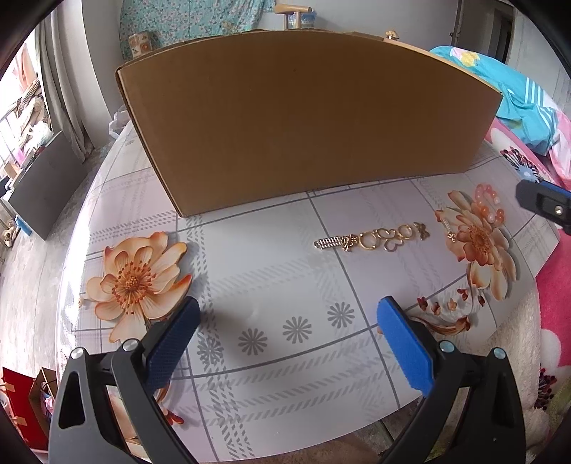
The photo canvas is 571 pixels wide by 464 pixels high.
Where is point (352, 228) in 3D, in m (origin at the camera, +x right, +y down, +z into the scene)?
(0.045, -0.008, 0.144)

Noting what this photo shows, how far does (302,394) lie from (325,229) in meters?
0.10

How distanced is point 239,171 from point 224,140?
2.5cm

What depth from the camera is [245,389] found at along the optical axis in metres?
0.09

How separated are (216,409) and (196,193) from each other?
0.13 metres

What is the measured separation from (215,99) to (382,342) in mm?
152

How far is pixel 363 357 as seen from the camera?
100 mm

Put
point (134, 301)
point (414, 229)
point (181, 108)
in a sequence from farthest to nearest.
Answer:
point (414, 229) → point (134, 301) → point (181, 108)

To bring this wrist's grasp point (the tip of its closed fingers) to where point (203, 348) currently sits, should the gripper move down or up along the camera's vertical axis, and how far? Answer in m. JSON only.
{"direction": "down", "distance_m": 0.024}

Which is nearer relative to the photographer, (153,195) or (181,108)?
(181,108)

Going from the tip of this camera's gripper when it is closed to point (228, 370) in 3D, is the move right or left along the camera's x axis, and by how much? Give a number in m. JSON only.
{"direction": "left", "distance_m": 0.029}

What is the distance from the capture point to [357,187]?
16.6 centimetres

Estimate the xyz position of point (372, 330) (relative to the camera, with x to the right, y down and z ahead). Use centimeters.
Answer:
(4.8, 5.0, 10.7)

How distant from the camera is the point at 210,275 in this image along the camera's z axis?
12.6cm

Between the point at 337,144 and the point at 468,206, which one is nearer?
the point at 337,144

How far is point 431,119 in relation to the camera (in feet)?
0.38

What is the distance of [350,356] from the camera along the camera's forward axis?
3.95 inches

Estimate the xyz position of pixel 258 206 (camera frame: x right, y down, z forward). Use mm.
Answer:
(-20, -24, 155)

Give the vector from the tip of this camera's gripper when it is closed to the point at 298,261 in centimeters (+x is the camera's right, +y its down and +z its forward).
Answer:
(0.8, -2.2, 0.1)

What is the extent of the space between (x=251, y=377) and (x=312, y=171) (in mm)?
132

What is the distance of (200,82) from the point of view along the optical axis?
0.248 ft

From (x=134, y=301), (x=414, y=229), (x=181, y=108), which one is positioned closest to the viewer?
(x=181, y=108)

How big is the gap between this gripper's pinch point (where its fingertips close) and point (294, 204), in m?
0.07

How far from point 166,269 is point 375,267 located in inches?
5.25

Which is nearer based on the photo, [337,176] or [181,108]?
[181,108]

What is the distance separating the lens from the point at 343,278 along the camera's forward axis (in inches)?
4.92

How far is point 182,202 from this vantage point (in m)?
0.14
